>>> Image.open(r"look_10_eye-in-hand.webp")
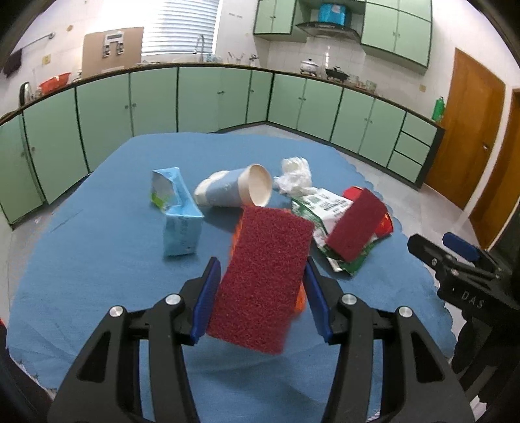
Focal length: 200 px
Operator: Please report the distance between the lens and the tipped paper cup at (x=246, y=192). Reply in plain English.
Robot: I'd estimate 21.5 cm.
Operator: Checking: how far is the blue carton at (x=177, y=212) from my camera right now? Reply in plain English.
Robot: Estimated at 17.3 cm.
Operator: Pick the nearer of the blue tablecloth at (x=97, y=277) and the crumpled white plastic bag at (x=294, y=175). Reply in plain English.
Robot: the blue tablecloth
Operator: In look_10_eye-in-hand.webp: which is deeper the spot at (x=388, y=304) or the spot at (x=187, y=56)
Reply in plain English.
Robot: Looks like the spot at (x=187, y=56).
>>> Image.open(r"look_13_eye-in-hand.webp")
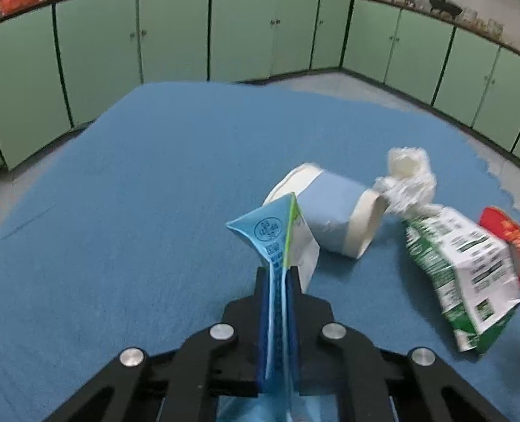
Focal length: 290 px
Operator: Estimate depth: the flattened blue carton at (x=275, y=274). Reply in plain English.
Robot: Somewhere near 10.9 cm.
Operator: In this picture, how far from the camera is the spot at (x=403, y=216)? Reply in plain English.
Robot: Somewhere near 21.9 cm.
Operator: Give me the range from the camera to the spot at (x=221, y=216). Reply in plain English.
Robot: The camera is 23.8 cm from the spot at (x=221, y=216).
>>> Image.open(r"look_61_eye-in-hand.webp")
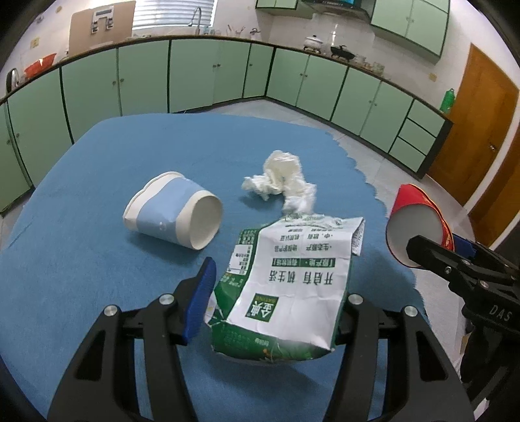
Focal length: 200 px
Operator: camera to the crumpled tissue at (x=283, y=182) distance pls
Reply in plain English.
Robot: It's 22.6 cm away.
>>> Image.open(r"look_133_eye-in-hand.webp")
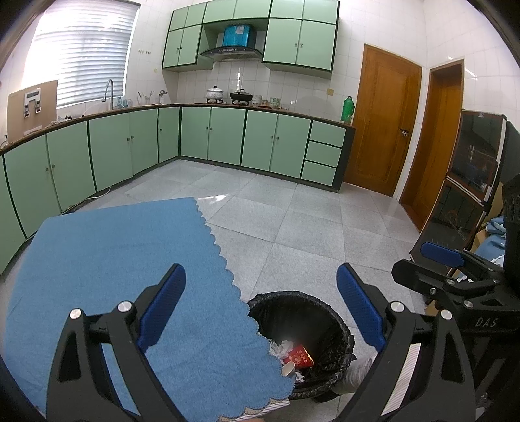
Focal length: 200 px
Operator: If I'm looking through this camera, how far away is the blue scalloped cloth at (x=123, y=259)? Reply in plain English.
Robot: The depth is 33.3 cm.
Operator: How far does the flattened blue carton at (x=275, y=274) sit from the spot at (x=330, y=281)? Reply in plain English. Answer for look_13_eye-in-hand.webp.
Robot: They're about 10.2 cm apart.
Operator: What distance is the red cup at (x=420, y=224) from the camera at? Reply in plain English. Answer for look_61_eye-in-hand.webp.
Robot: Close to 10.6 cm.
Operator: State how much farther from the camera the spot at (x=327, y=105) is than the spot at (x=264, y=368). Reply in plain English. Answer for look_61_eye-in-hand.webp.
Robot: My estimate is 178.9 cm.
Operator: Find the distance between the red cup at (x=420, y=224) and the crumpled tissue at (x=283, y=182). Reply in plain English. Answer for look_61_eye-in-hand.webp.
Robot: The distance is about 15.3 cm.
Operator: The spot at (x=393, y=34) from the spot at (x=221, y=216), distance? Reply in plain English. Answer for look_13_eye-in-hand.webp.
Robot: Around 240.3 cm.
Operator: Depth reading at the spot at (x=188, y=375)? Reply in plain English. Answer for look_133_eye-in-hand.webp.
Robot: That's 18.3 cm.
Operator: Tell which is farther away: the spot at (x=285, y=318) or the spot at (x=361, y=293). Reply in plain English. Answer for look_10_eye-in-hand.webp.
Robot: It would be the spot at (x=361, y=293).
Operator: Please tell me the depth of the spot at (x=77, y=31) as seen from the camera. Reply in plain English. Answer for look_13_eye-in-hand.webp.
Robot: Its depth is about 98.9 cm.
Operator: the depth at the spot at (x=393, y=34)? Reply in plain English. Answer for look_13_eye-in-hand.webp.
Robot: Somewhere near 182.8 cm.
